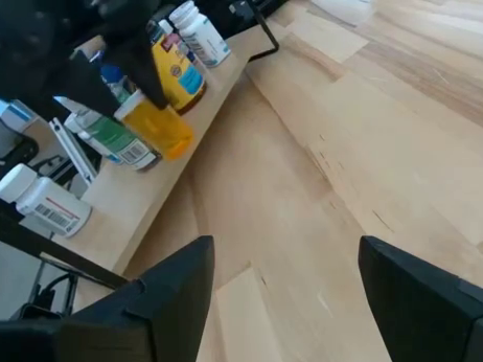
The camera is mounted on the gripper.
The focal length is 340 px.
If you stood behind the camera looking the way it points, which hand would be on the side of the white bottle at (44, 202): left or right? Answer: Left.
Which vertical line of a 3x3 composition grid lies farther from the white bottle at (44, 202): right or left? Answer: Right.
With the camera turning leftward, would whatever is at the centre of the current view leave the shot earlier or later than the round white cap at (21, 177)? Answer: Earlier.
